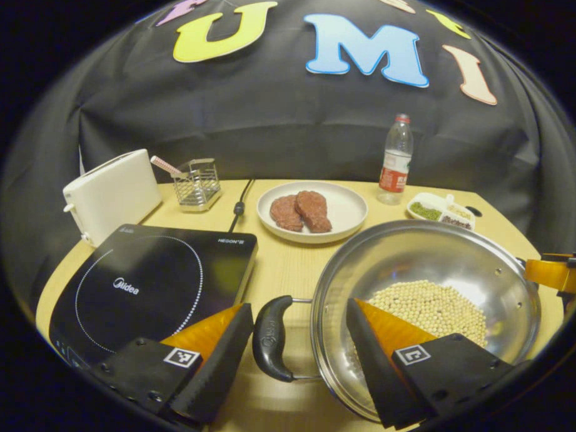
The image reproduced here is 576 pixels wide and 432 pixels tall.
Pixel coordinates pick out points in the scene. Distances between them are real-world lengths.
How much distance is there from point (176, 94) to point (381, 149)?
0.631 m

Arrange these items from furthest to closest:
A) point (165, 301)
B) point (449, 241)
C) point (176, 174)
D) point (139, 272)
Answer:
point (176, 174) > point (449, 241) > point (139, 272) > point (165, 301)

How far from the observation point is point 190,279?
0.625 ft

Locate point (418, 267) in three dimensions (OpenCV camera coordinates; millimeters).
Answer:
(186, 83, 232)

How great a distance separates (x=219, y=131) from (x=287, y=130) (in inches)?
7.54

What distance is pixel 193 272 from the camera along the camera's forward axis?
0.200 metres

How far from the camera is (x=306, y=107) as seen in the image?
45.6 centimetres

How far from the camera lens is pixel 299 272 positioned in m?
0.275

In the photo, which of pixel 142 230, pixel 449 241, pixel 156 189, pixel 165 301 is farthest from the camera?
pixel 156 189

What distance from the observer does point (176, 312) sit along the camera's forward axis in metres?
0.151

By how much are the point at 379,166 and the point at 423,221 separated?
336mm

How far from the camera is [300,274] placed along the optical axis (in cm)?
27.2

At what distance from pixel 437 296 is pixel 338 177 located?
17.50 inches

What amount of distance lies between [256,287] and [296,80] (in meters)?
0.542

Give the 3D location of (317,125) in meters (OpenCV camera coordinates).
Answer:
(0.077, -0.277, 0.482)

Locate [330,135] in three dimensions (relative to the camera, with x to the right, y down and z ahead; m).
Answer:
(0.113, -0.250, 0.494)

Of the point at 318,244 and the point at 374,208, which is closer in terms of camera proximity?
the point at 318,244

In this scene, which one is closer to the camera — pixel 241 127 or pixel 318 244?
pixel 318 244

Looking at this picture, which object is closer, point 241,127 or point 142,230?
point 142,230

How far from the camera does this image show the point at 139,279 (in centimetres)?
18.1

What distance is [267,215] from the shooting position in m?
0.385

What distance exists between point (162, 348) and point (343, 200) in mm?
420

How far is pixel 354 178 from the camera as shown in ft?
1.815
